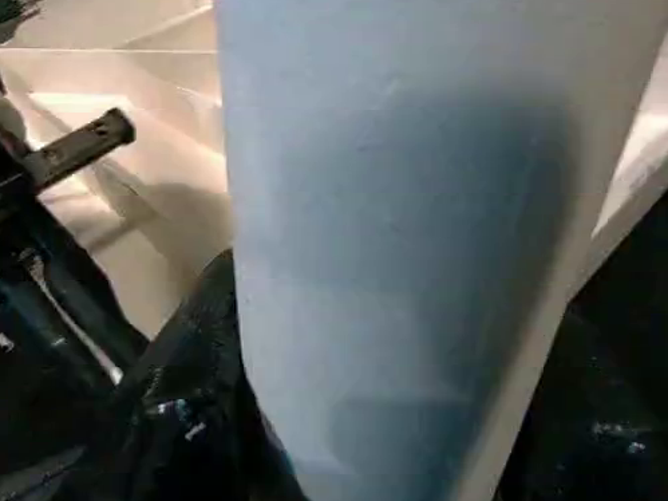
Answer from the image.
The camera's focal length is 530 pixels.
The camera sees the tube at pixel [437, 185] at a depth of 49 mm.
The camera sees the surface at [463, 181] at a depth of 49 mm.
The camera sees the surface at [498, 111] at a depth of 46 mm.
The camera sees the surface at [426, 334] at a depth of 58 mm.
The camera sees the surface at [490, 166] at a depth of 48 mm.
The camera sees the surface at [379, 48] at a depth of 44 mm.
